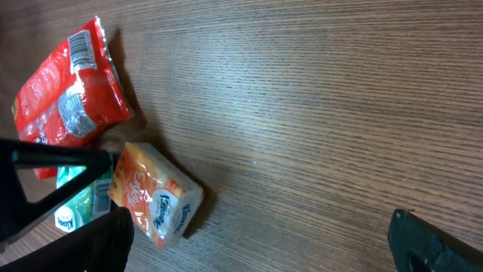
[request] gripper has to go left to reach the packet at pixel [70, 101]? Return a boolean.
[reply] true
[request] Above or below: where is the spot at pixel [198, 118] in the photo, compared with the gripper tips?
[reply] above
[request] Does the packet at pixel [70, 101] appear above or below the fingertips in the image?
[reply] above
